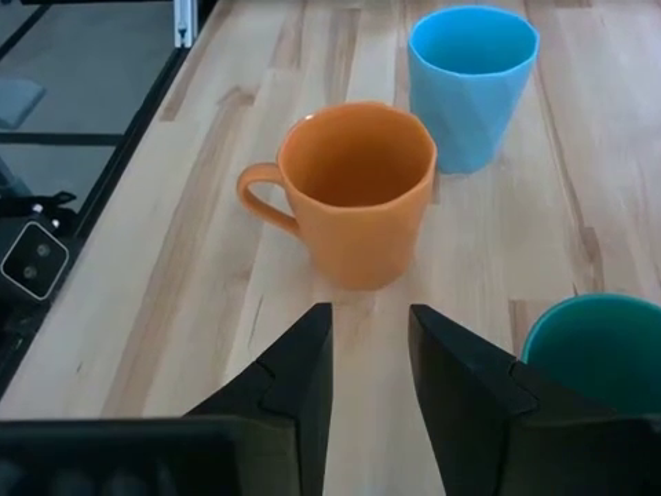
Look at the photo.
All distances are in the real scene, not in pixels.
[request] Judging from the image, how far is pixel [434, 31] from pixel [46, 245]?
[reply] approximately 314 millimeters
[request] What's the distance from my viewpoint to pixel [434, 31]?
[reply] approximately 321 millimeters
[request] How far is pixel [314, 36] from where the picture was taken?
[reply] approximately 491 millimeters
[request] Range to pixel [25, 87]?
[reply] approximately 594 millimeters
[request] How much farther away does pixel [291, 62] sit than pixel [46, 245]?
[reply] approximately 156 millimeters
[request] Is pixel [130, 28] at a shallower depth than pixel [488, 318]?
[reply] no
